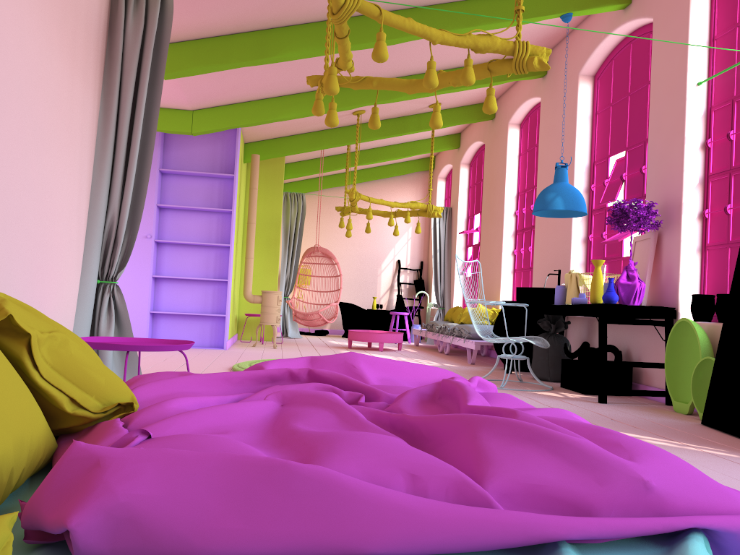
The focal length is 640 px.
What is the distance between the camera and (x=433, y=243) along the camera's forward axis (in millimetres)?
12616

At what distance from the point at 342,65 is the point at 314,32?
1.70 metres

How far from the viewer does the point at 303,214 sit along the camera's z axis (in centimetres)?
1228

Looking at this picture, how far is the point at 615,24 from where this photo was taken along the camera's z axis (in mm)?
6700

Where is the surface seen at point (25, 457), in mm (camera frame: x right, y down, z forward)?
(-736, 368, 1371)

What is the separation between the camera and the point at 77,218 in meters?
3.68

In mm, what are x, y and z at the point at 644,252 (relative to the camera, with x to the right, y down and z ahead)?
(2483, -292, 5788)

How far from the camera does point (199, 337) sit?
28.5ft

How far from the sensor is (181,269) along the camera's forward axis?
342 inches

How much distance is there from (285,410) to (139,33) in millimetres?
3187

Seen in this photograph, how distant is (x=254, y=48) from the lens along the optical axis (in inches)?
230

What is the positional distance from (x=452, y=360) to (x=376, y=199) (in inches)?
102

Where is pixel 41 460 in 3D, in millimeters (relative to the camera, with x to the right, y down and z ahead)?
(-792, 424, 1546)

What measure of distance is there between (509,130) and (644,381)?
5.15 meters

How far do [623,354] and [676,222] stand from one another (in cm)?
141

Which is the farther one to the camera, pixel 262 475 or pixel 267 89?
pixel 267 89

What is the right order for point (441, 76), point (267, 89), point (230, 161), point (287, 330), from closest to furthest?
point (441, 76), point (267, 89), point (230, 161), point (287, 330)

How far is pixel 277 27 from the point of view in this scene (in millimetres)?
5887

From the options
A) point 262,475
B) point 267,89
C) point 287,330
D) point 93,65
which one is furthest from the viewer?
point 287,330

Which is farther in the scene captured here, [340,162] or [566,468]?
[340,162]

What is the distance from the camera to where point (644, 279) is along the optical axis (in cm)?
566

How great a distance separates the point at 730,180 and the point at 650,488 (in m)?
4.59

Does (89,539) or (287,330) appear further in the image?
(287,330)
